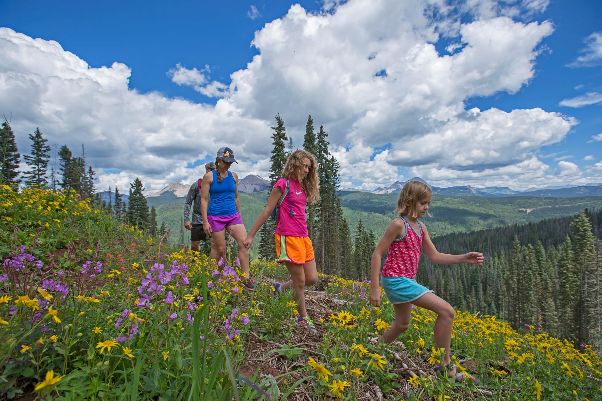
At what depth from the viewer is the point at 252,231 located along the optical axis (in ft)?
12.4

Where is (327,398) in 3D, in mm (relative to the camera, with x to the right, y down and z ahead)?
(247, 1837, 2348)

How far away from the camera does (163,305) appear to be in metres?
2.27

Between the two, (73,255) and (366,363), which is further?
(366,363)

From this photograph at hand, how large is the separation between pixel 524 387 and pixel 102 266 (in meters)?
6.63

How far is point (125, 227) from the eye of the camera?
304 inches

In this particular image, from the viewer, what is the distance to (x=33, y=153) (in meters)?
38.3

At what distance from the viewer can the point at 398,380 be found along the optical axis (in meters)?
2.94

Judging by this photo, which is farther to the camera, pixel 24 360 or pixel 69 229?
pixel 69 229

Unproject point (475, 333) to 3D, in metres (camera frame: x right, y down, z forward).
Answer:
(2.95, 2.27, 4.30)

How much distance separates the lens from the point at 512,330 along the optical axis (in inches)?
203

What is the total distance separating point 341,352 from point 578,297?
52.0 metres

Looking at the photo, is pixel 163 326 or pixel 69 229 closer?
pixel 163 326

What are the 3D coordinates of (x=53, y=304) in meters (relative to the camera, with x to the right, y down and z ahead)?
(-1.98, 0.83, 2.02)

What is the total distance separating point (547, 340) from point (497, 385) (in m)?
3.69

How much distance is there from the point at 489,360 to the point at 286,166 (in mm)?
4009

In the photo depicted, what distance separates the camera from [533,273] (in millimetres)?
49000

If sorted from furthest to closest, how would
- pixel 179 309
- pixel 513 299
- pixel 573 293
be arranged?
pixel 513 299, pixel 573 293, pixel 179 309

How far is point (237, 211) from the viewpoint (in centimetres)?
534

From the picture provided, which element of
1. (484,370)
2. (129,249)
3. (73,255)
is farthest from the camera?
(129,249)

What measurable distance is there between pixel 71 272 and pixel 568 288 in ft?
173

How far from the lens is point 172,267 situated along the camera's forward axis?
237 centimetres

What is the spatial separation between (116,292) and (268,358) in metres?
1.96
